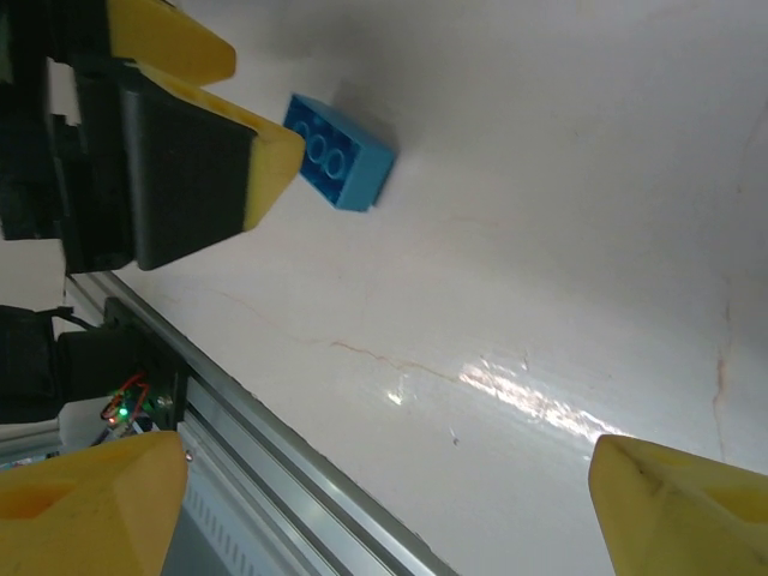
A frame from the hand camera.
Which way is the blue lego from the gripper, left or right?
Left
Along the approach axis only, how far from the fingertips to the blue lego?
Approx. 145 mm
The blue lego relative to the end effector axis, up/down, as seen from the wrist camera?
Up: 26 mm
